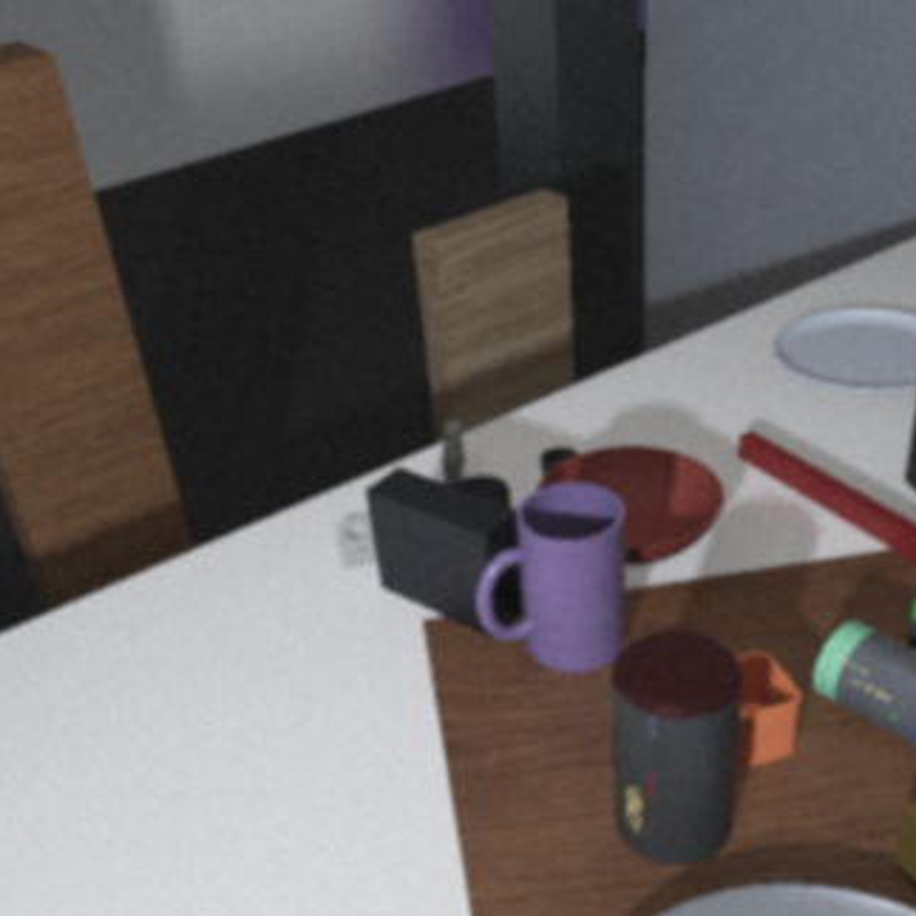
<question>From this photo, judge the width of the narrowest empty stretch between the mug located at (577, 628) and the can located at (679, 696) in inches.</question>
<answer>4.2 inches.</answer>
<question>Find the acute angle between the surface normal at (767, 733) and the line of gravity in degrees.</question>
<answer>90°.</answer>
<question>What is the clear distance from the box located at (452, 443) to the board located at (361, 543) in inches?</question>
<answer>2.4 inches.</answer>
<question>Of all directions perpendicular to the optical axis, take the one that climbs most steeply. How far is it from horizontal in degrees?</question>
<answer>59°.</answer>
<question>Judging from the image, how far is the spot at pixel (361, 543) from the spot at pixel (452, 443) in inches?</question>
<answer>4.8 inches.</answer>
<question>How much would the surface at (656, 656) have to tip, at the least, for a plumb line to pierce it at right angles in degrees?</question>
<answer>0°.</answer>
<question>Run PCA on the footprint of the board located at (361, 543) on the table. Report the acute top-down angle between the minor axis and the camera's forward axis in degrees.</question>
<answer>79°.</answer>
